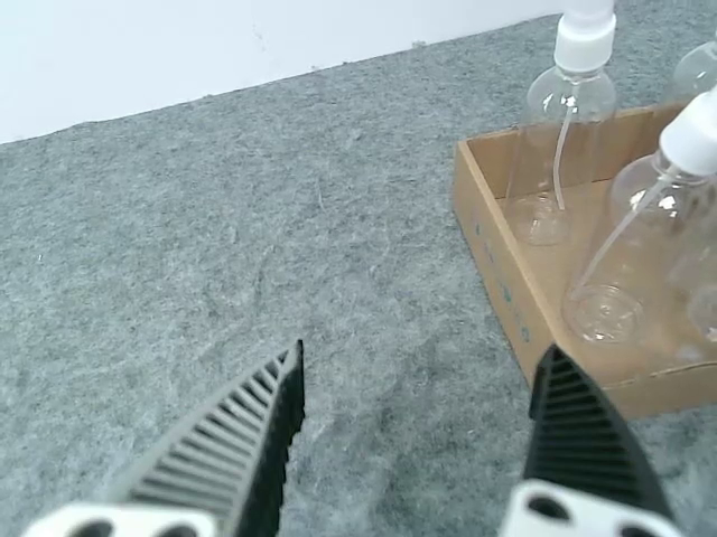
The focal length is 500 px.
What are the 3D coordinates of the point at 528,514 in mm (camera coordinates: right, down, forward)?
(24, 34, 71)

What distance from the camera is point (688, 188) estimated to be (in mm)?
192

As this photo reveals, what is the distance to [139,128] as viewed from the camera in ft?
1.449

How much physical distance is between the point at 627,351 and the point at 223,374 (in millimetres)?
204

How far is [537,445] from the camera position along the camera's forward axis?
0.307ft

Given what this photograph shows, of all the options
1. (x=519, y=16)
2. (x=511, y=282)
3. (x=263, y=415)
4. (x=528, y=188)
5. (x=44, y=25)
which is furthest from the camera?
(x=519, y=16)

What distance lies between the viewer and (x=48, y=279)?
12.89 inches

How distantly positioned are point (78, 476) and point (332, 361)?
129 mm

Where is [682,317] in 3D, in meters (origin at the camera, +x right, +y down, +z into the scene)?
(0.165, 0.023, 0.258)

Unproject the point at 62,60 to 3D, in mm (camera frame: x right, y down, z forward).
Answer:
(-241, -173, 414)

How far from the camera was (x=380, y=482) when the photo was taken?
0.722 feet

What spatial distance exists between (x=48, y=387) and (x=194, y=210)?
0.146m

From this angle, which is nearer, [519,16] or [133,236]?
[133,236]

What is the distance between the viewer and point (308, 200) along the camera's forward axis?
0.352m

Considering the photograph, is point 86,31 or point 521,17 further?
point 521,17

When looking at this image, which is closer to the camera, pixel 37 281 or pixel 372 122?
pixel 37 281

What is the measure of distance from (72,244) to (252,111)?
18.5 centimetres

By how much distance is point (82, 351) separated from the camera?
285 mm

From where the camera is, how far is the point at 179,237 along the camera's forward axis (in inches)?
13.44

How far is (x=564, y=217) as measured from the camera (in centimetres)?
30.5

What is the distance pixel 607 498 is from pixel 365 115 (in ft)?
1.240

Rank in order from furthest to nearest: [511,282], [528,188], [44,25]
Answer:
[44,25]
[528,188]
[511,282]

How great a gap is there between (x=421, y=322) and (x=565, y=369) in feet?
0.529
